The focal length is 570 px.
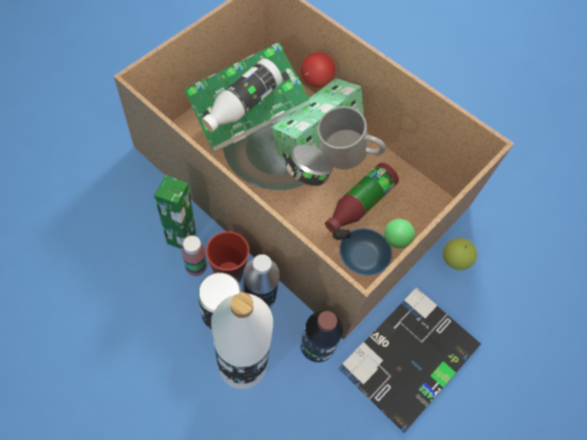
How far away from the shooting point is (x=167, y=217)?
1.00 m

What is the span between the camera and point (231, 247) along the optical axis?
3.462 ft

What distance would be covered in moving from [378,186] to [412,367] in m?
0.35

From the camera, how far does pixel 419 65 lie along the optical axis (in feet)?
4.55

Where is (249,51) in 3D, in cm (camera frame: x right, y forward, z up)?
(-10.2, 130.5, 38.7)

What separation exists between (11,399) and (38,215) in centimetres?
36.0

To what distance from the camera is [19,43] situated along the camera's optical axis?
1.33 meters

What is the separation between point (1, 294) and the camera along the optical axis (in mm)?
1034

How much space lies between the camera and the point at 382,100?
1.17 meters

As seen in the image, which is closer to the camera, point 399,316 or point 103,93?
point 399,316

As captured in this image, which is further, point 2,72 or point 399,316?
point 2,72

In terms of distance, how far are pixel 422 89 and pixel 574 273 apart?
0.47m

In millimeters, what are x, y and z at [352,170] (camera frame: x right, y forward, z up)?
(125, 1223, 104)

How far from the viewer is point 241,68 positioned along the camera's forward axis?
1154 mm

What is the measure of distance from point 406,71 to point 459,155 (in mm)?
190

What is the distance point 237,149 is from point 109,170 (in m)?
0.27

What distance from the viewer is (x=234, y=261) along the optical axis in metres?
1.09

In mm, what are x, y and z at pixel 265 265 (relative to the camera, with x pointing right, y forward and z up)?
(-46, 941, -75)

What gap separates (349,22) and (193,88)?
0.50 metres

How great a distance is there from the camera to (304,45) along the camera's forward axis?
123.2 cm
